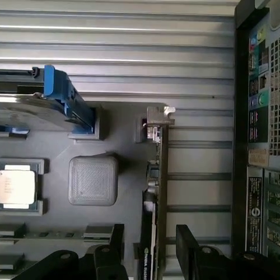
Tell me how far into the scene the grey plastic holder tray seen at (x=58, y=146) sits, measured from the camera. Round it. 27 centimetres.
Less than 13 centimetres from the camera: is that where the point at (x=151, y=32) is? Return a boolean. False
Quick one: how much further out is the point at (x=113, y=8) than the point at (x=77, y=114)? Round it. 11 centimetres.
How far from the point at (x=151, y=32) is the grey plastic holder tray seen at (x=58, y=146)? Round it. 18 centimetres.
